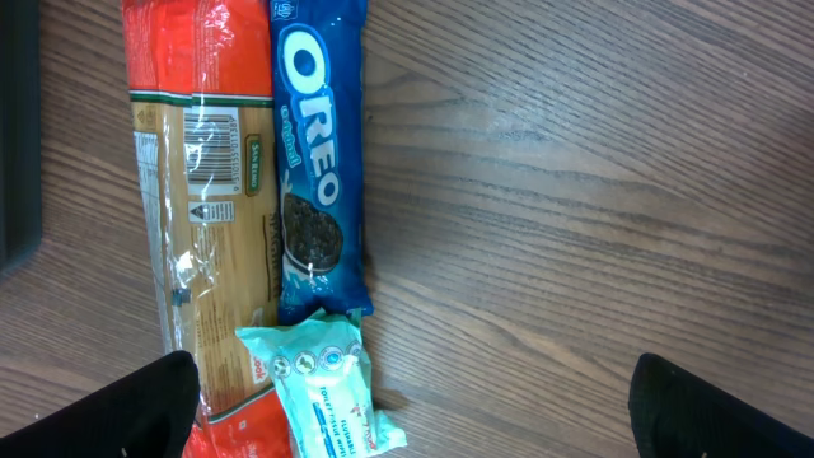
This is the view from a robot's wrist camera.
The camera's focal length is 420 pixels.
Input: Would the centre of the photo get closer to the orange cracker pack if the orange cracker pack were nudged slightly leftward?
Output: no
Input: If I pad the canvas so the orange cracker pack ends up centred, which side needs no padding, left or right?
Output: right
